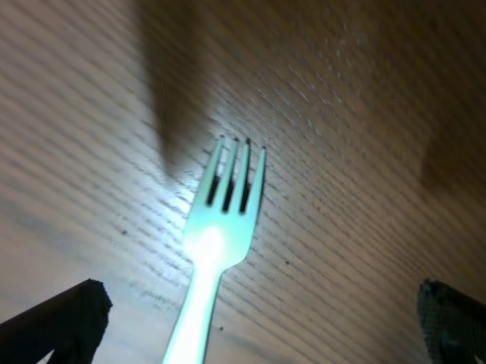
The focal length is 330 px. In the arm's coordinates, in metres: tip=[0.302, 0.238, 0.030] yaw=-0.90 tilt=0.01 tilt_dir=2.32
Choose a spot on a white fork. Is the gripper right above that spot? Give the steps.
White fork: at (220, 226)
Going straight down, the gripper lands at: (258, 232)
Error right in the picture ≈ -0.015 m
Error up in the picture ≈ 0.004 m
Picture right, in the arm's axes = (cos(yaw), sin(yaw)) = (cos(-0.90), sin(-0.90)) = (0.622, -0.783)
Picture up, in the arm's axes = (-sin(yaw), cos(yaw)) = (0.783, 0.622)
Move = error right × picture right + error up × picture up = -0.015 × (0.622, -0.783) + 0.004 × (0.783, 0.622) = (-0.006, 0.014) m
Goal = tip + move = (0.302, 0.238) + (-0.006, 0.014) = (0.296, 0.252) m
Distance to move = √((-0.006)² + 0.014²) = 0.015 m
Lined up (within 0.02 m)? 0.015 < 0.02, so yes
